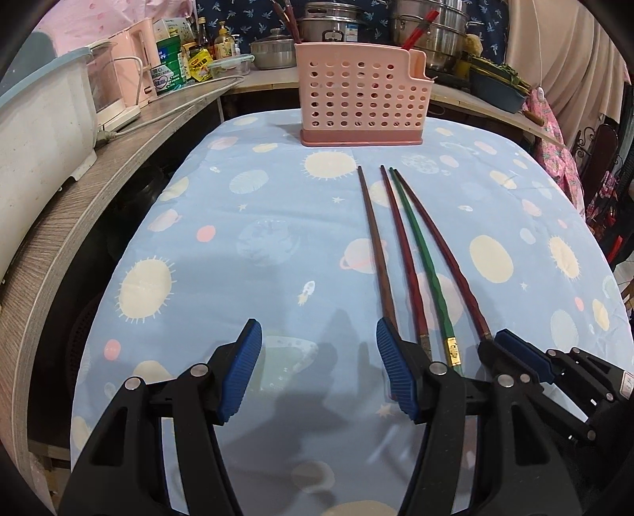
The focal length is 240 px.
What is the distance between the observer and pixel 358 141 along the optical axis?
1.013 ft

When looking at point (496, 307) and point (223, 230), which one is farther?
point (223, 230)

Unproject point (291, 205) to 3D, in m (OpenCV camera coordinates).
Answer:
(-0.026, -0.049, 0.229)

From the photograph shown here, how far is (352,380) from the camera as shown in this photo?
134 mm

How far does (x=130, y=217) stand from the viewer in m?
0.382

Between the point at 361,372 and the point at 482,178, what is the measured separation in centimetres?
29.8

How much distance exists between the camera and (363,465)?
100 mm

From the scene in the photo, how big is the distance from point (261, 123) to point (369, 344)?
1.290 feet

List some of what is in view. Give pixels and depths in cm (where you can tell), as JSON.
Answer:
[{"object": "brown chopstick", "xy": [377, 246], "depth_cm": 19.4}, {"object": "blue patterned tablecloth", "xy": [237, 246], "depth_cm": 19.9}, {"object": "curved wooden counter", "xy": [79, 198]}, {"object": "pink perforated utensil basket", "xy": [360, 91], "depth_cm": 25.0}, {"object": "white tub", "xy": [40, 131]}]

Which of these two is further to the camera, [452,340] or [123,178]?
[123,178]

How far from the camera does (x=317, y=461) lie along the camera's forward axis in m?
0.103

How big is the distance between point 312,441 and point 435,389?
0.283ft

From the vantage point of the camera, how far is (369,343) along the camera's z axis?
5.82 inches

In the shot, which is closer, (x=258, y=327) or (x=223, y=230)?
(x=258, y=327)

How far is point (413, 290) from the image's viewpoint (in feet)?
0.549

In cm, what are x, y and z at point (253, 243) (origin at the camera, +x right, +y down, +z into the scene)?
(-5.5, -1.2, 20.1)

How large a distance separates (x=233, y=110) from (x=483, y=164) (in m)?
0.649

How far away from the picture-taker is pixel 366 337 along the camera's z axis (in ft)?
0.494
